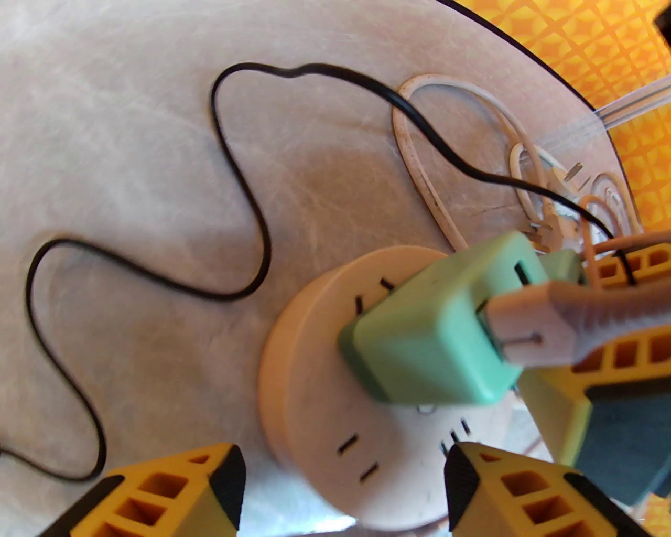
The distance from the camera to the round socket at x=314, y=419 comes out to 0.092 meters.
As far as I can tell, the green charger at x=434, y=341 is 0.061 meters from the camera.
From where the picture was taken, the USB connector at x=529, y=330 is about 0.053 meters away.
